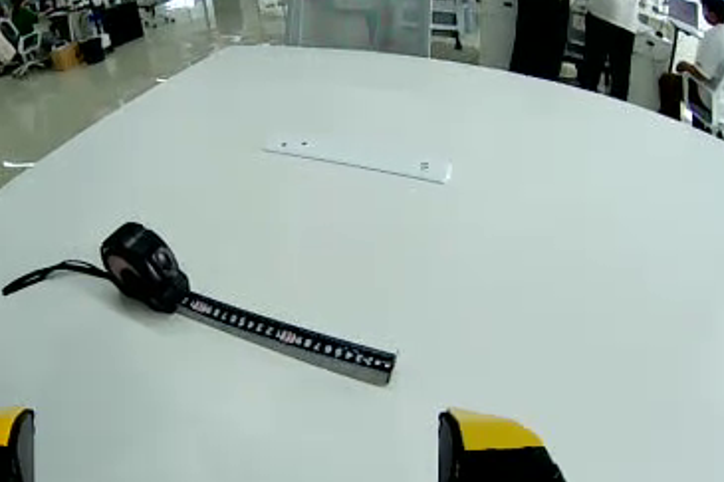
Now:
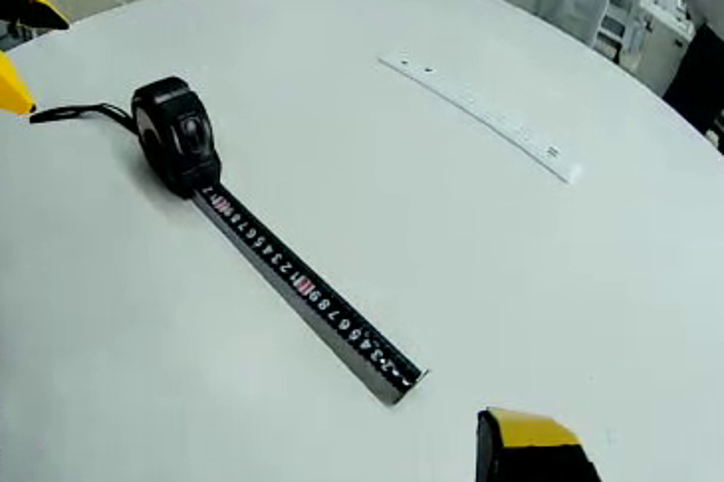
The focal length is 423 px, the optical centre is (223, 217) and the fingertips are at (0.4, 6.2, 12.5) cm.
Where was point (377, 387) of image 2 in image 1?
[369, 377]
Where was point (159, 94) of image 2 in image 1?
[126, 239]
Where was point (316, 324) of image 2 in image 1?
[308, 358]
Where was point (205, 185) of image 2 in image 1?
[182, 297]
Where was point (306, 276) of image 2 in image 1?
[286, 330]
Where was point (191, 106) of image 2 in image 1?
[155, 241]
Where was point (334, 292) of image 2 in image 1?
[311, 332]
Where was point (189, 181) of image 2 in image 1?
[171, 298]
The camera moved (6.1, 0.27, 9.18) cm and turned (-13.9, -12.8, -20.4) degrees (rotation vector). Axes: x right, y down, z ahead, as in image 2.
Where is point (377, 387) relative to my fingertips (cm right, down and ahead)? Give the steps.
Match in image 1: (369, 377)
Lens distortion: too large to triangulate
Depth ~ 23.5 cm
Right of the camera ~ 9.6 cm
Down from the camera ~ 10.5 cm
From the fingertips = (right, down, depth) - fingertips = (9.6, 10.5, 23.5) - (0.4, 6.2, 12.5) = (9.2, 4.3, 11.0) cm
Between the fingers? no
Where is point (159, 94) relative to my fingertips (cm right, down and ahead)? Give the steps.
Match in image 1: (126, 239)
Lens distortion: small
Without the rotation = (126, 239) rotated by (13.9, 12.8, 20.4) degrees = (236, 119)
Shift in x = 236 - 159 = 77 px
Pixels from centre = 236 - 223 = 13 px
Depth = (focal length * move right - pixels from centre * move ahead) / shift = (423 * 6.1 - 13 * 9.18) / 77 = (2580.3 - 119.34) / 77 = 2460.96 / 77 = 32.0 cm
Right of the camera ~ -5.0 cm
Down from the camera ~ -9.7 cm
From the fingertips = (right, down, depth) - fingertips = (-5.0, -9.7, 32.0) - (0.4, 6.2, 12.5) = (-5.4, -15.9, 19.5) cm
Between the fingers? no
